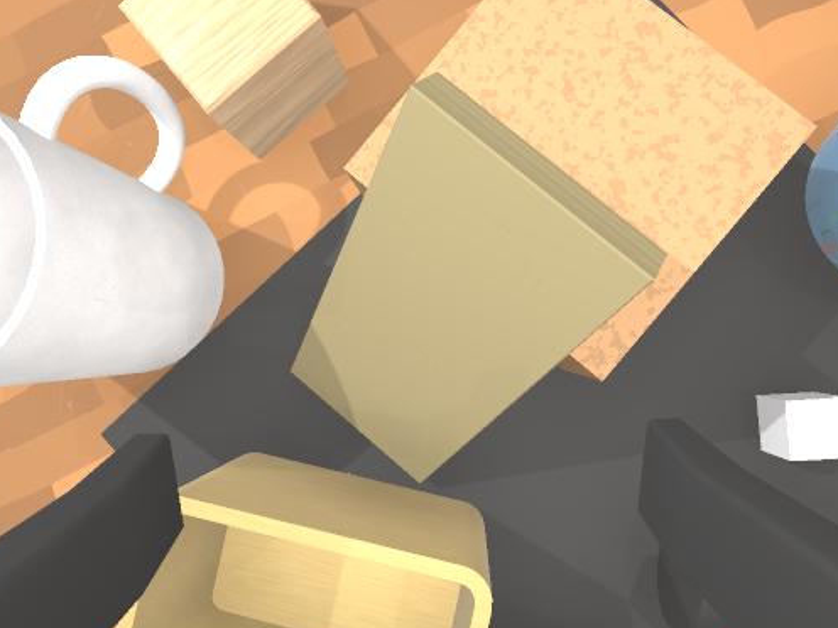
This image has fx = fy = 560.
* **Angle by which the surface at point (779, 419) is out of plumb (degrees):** 1
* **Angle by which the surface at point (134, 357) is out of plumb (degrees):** 0
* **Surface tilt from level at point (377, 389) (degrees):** 48
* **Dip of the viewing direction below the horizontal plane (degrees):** 85
